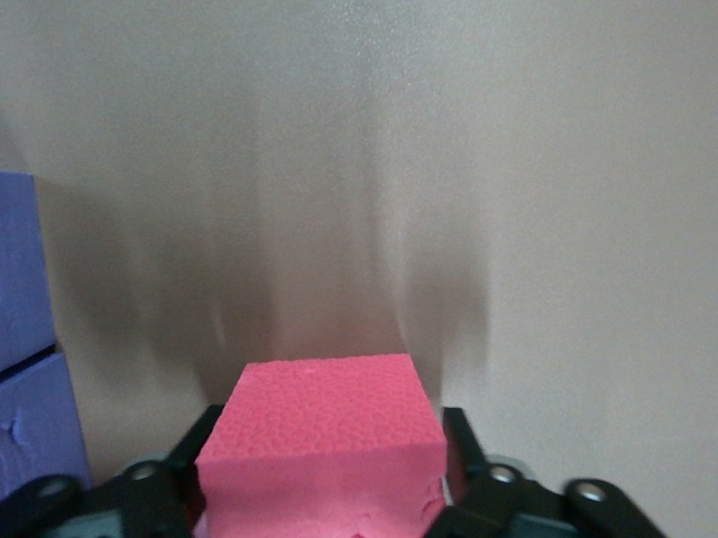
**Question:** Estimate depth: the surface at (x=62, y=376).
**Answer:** Estimated at 152mm.

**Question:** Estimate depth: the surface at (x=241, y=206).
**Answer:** Estimated at 148mm.

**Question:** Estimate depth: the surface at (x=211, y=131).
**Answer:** Estimated at 144mm.

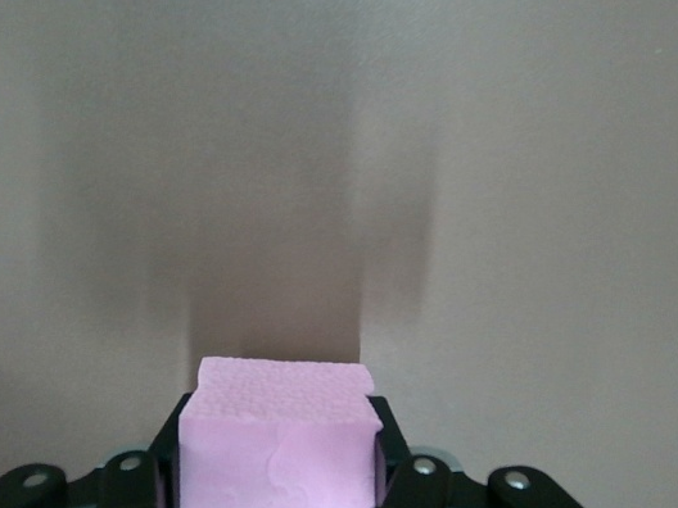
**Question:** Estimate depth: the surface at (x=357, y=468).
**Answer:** Estimated at 131mm.

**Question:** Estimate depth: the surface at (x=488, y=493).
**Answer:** Estimated at 114mm.

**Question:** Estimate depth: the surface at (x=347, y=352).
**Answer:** Estimated at 193mm.

